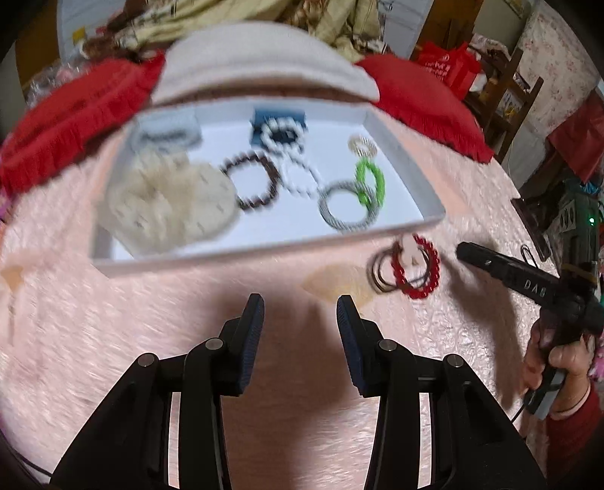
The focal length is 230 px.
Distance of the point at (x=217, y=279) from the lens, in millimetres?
171 mm

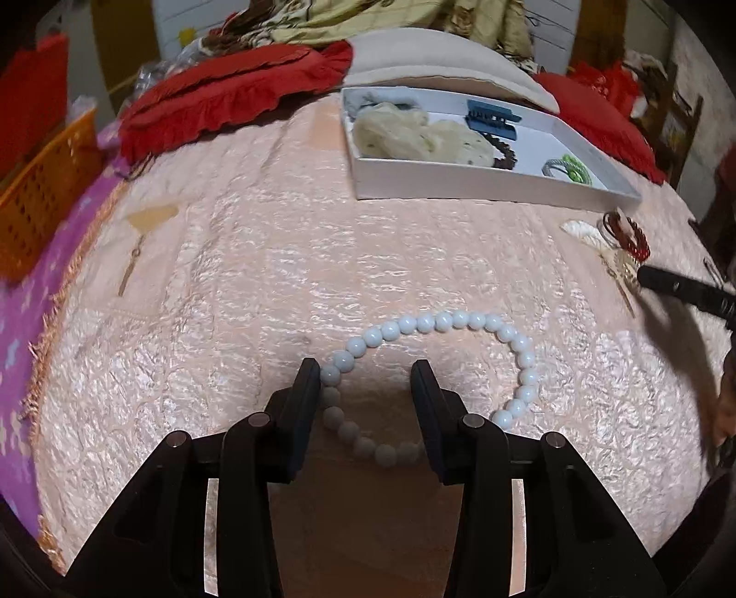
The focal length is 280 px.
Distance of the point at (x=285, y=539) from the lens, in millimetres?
81 mm

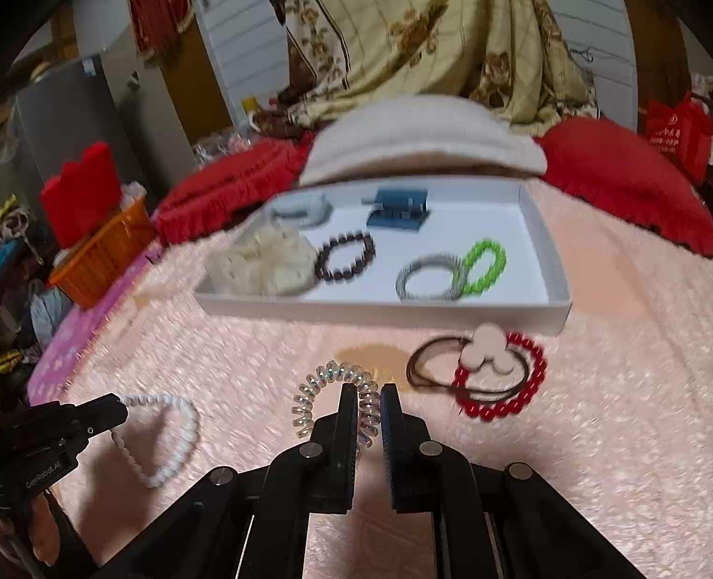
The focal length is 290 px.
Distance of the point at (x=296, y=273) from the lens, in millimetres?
263 mm

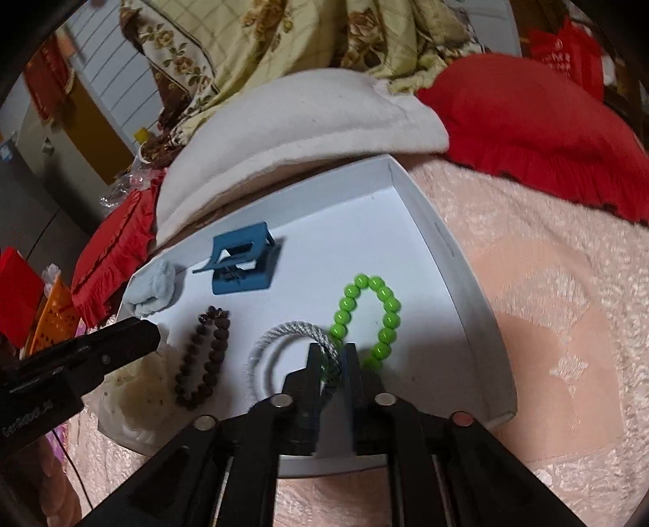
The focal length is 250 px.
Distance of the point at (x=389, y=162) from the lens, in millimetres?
190 mm

